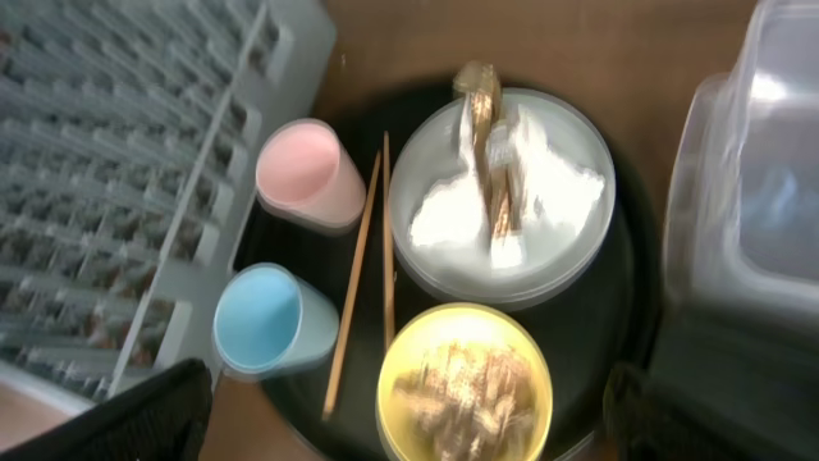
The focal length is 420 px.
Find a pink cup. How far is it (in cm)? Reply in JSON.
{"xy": [309, 178], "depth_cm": 37.3}
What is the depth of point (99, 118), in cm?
50.5
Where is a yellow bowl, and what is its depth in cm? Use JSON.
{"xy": [465, 322], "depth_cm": 31.8}
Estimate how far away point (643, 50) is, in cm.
37.3
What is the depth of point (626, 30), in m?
0.39
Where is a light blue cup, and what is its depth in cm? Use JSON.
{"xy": [277, 318], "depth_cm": 35.4}
